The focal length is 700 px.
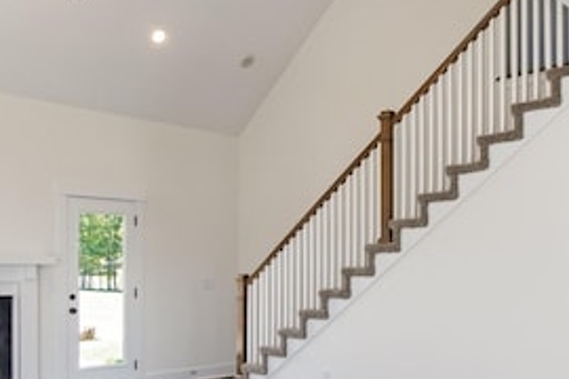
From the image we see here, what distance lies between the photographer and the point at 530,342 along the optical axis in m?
4.85

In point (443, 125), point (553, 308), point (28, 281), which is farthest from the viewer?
point (28, 281)

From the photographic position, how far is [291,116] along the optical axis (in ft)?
27.8

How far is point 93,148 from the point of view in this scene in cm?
758

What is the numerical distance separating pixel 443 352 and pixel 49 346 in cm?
404

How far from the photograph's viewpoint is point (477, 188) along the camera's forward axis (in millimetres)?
5245

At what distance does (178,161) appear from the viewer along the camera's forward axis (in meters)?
8.36

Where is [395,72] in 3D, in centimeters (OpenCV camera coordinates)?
(117, -121, 759)

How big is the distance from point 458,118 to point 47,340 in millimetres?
4565

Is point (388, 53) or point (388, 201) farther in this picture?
point (388, 53)

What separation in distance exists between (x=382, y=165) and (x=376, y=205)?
37 cm

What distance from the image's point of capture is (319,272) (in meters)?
6.40

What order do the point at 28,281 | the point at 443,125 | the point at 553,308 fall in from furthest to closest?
the point at 28,281, the point at 443,125, the point at 553,308

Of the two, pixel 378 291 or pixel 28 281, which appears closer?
pixel 378 291

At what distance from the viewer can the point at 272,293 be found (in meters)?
6.90

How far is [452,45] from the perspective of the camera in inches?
281

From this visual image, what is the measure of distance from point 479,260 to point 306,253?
1.85 m

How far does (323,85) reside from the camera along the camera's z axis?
819 cm

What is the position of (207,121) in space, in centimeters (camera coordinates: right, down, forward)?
(-92, -80, 856)

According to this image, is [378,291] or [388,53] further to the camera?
[388,53]

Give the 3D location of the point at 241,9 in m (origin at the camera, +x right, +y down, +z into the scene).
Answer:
(-0.44, -1.80, 7.36)

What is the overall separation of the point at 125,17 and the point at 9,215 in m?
2.22

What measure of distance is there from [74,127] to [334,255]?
3147 mm
